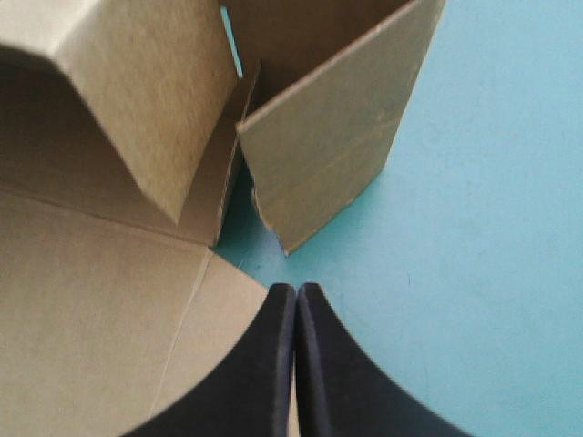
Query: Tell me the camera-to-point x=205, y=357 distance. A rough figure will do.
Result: That's 29cm.
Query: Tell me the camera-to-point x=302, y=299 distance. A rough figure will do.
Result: That's 11cm.
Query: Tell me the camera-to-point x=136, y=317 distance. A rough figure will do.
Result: That's 30cm.
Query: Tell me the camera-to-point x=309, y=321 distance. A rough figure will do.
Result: That's 10cm.
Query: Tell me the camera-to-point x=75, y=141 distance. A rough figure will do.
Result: That's 35cm.
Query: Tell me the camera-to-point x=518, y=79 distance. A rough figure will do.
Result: That's 35cm.
